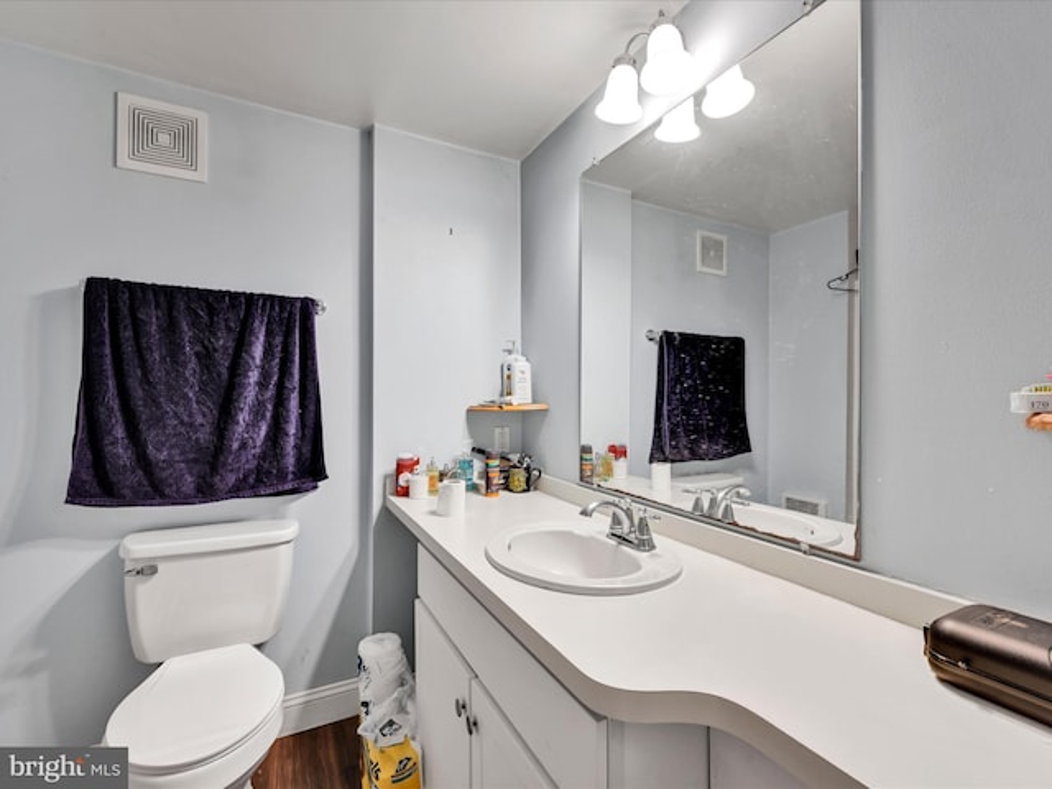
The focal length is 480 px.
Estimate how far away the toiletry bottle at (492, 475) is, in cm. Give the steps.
Opposite edges: (492, 453), (492, 497)
Real span ≈ 16.9 cm
Span in pixels = 497 − 453 = 44 px
Depth = focal length × real span ÷ span in pixels = 480 × 16.9 ÷ 44 = 184.4 cm
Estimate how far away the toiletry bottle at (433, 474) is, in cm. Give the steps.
Opposite edges: (433, 457), (433, 495)
Real span ≈ 14.7 cm
Span in pixels = 495 − 457 = 38 px
Depth = focal length × real span ÷ span in pixels = 480 × 14.7 ÷ 38 = 185.7 cm
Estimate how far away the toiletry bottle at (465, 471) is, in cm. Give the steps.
Opposite edges: (464, 452), (468, 491)
Real span ≈ 16.0 cm
Span in pixels = √((468 − 464)² + (491 − 452)²) = 39 px
Depth = focal length × real span ÷ span in pixels = 480 × 16.0 ÷ 39 = 196.9 cm
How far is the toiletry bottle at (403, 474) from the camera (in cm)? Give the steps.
Opposite edges: (408, 453), (404, 497)
Real span ≈ 16.9 cm
Span in pixels = √((408 − 404)² + (497 − 453)²) = 44 px
Depth = focal length × real span ÷ span in pixels = 480 × 16.9 ÷ 44 = 184.4 cm
